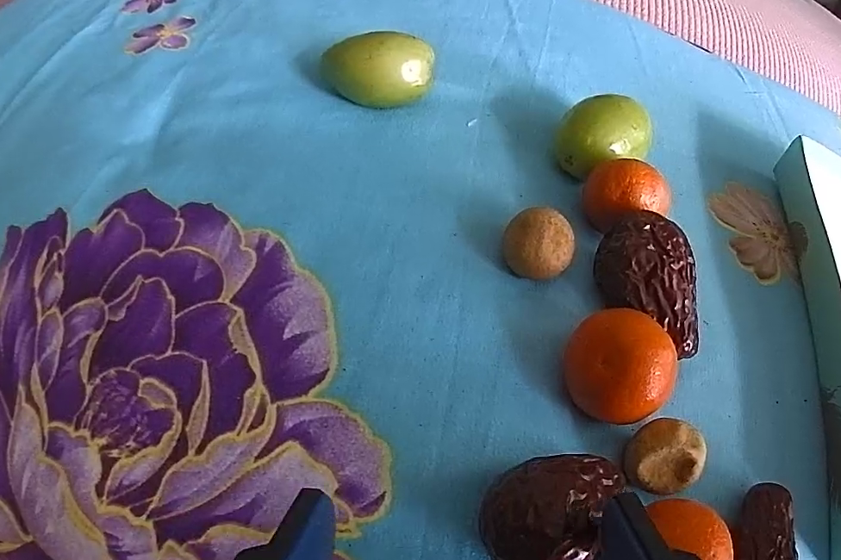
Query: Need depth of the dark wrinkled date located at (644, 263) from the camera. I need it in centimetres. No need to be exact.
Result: 17
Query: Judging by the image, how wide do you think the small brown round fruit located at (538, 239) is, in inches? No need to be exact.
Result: 1
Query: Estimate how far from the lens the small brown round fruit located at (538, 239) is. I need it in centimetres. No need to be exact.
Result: 17
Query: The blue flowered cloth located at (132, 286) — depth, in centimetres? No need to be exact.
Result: 15
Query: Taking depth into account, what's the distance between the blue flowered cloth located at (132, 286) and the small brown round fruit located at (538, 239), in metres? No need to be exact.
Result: 0.14
